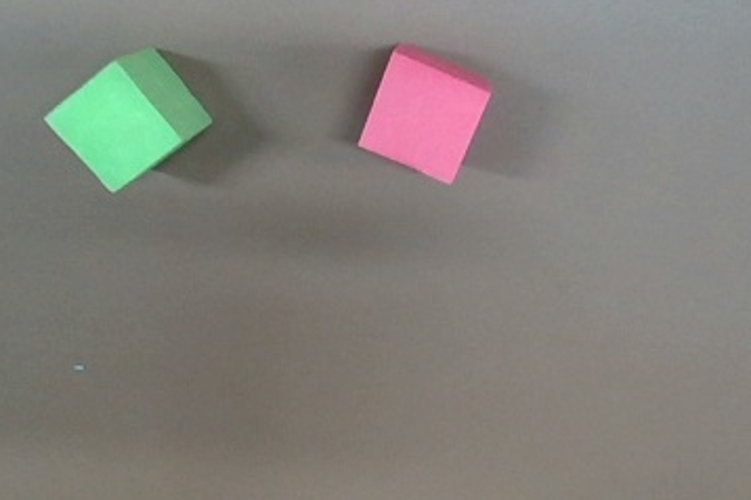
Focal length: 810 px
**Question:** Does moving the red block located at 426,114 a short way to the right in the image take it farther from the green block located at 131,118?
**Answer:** Yes.

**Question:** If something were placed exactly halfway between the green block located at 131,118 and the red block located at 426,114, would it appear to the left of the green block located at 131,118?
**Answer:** No.

